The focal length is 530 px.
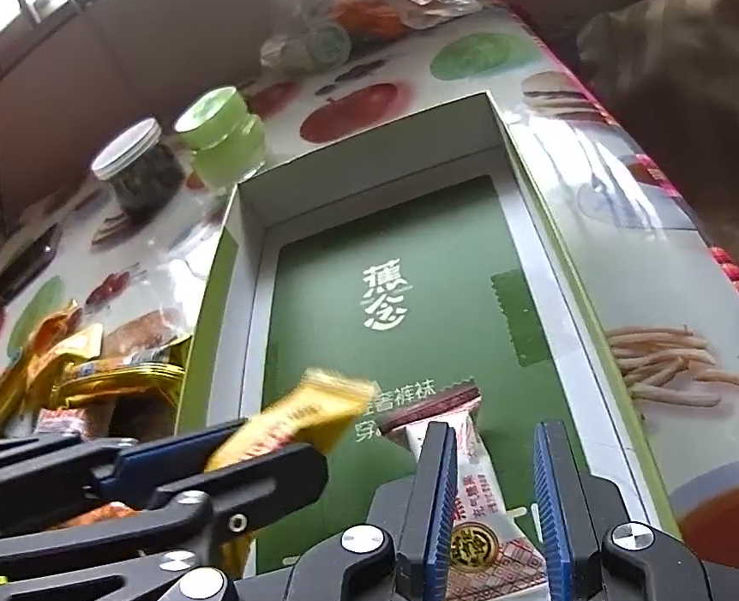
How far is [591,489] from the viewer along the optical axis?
0.087 meters

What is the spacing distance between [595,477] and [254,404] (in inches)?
6.18

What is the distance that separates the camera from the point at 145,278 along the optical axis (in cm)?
34.6

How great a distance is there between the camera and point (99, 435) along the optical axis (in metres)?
0.242

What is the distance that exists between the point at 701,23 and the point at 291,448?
20.35 inches

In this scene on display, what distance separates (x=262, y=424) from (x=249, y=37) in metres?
0.562

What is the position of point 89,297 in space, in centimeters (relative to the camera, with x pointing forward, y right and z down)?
(36.9, -22.0, -0.2)

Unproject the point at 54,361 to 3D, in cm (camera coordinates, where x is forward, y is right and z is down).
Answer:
(29.5, -20.6, 3.7)

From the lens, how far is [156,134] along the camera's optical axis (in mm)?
402

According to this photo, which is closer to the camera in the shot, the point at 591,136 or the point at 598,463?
the point at 598,463

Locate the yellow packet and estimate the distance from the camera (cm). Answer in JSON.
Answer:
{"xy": [304, 406], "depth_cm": 16.4}

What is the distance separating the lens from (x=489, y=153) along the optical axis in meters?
0.265

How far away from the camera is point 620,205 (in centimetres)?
20.8

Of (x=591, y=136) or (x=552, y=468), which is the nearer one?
(x=552, y=468)

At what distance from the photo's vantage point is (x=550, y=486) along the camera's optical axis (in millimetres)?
91

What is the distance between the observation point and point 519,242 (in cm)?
21.4

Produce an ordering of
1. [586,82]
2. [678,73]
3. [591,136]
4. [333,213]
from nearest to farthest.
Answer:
[591,136], [333,213], [678,73], [586,82]

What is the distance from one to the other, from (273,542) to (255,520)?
0.056 metres
